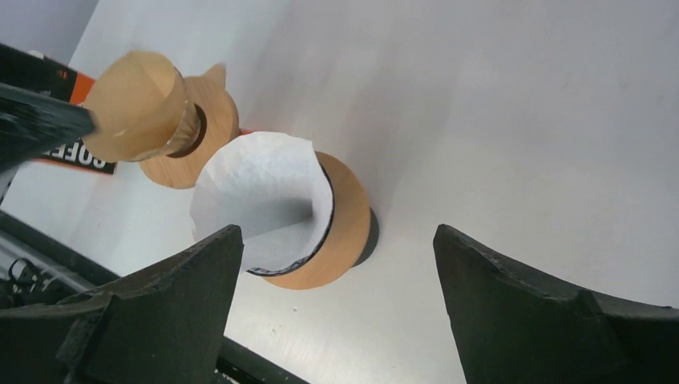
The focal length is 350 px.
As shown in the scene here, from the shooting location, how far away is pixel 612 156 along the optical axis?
1.194 feet

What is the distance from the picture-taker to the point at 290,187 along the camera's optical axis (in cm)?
28.1

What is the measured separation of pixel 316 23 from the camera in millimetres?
505

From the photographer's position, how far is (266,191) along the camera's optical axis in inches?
10.91

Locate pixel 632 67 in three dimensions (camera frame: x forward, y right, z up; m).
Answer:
(0.375, 0.324, 0.137)

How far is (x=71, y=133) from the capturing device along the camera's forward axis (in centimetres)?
16.4

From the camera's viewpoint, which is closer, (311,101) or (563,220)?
(563,220)

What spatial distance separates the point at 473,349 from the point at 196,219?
0.197 meters

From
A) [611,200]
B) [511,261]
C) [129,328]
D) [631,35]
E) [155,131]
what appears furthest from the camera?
[631,35]

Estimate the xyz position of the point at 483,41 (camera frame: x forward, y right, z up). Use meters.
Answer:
(0.429, 0.181, 0.189)

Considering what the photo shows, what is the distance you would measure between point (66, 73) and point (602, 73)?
0.678 metres

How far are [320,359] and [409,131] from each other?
29.6 centimetres

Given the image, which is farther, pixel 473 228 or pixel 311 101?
pixel 311 101

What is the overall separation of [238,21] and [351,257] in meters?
0.454

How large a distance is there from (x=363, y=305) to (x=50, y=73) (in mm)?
506

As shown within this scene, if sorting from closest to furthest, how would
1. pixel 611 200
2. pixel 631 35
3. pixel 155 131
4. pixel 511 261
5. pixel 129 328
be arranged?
pixel 129 328
pixel 511 261
pixel 155 131
pixel 611 200
pixel 631 35

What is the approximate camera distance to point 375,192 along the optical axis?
43.0 cm

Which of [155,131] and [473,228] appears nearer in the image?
[155,131]

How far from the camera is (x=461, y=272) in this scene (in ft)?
0.382

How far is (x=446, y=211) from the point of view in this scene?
1.318ft

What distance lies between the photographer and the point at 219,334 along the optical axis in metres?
0.121

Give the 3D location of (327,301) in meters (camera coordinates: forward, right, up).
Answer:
(0.419, -0.015, -0.133)

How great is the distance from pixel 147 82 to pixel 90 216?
0.372m
